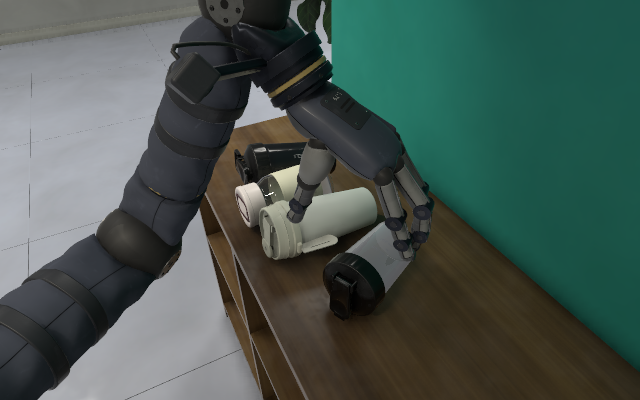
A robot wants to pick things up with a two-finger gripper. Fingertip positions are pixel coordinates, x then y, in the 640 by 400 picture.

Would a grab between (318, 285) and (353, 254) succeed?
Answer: Yes

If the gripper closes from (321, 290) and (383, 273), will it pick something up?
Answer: Yes

